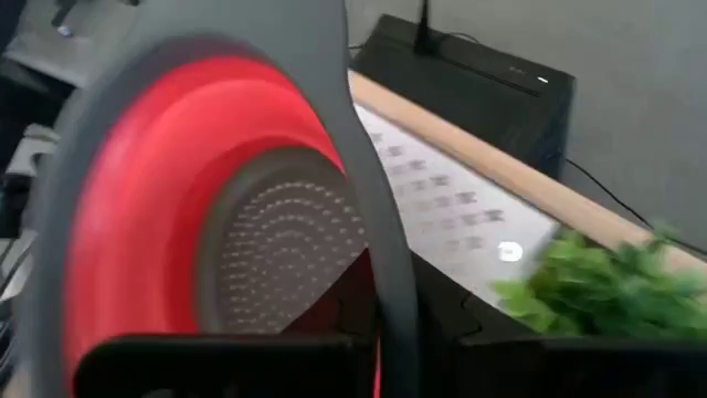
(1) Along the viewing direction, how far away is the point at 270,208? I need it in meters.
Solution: The depth is 0.160 m.
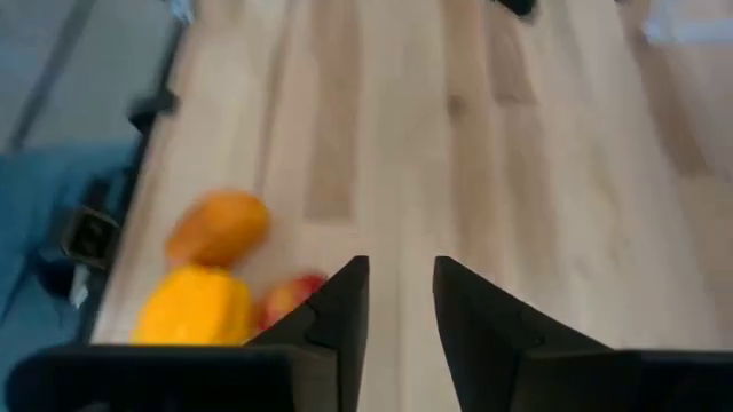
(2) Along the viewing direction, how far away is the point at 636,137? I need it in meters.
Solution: The depth is 0.316 m.
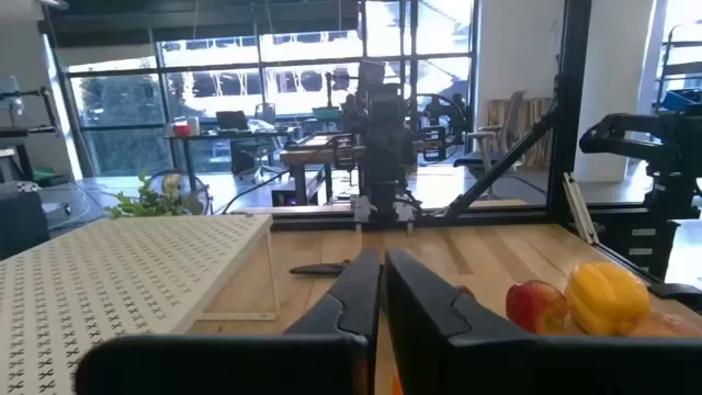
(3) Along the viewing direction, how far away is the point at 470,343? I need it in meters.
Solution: The depth is 0.052 m.
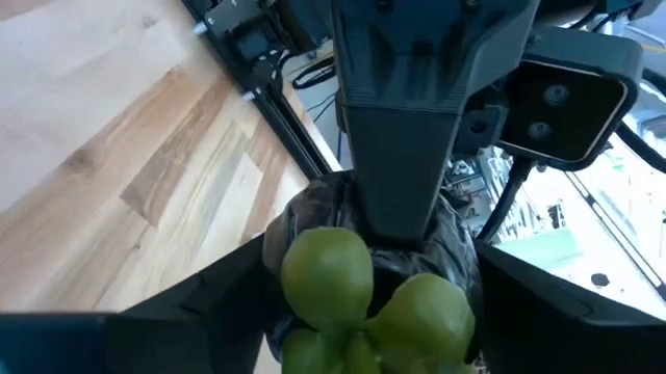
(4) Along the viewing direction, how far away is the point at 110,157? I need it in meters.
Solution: The depth is 0.268 m.
